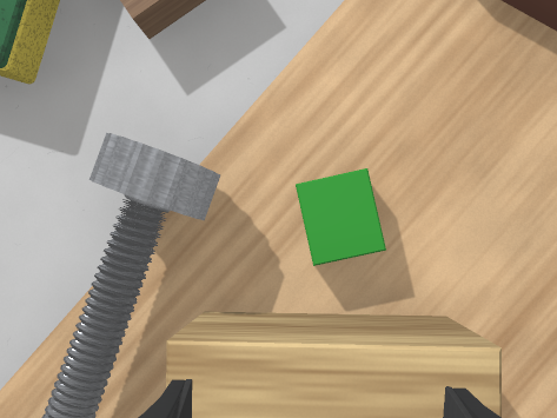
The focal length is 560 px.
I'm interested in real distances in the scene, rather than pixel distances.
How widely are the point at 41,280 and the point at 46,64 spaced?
0.10 metres

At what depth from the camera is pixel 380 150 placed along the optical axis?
244 mm

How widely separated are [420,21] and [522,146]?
0.07 meters

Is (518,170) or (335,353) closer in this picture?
(335,353)

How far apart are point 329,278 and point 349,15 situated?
117 millimetres

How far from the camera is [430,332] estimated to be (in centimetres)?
19.7

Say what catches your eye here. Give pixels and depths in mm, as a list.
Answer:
- bolt (120, 272): 216 mm
- block (340, 217): 225 mm

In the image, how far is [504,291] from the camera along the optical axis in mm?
239

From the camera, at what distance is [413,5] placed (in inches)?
9.71

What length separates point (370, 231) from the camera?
0.22 meters

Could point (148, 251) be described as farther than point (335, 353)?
Yes

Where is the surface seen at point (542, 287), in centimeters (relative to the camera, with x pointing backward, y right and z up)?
(-23.9, 11.3, -3.4)

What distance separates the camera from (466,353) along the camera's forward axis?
0.562 ft

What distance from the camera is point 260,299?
24.4cm

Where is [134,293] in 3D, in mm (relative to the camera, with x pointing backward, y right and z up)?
(-222, -58, -34)

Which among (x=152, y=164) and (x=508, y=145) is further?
(x=508, y=145)

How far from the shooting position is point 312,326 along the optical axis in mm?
207

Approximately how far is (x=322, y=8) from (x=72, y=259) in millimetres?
160
